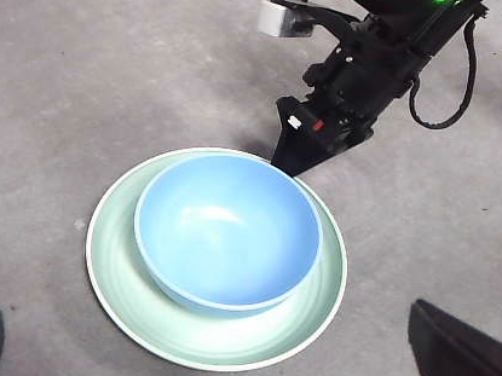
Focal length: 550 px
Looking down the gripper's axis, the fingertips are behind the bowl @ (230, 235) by 302 mm.
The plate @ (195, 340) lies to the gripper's left.
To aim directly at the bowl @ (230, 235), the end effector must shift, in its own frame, down.
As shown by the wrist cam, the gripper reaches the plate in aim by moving down.
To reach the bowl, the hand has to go right.
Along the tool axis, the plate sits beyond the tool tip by 227 mm.
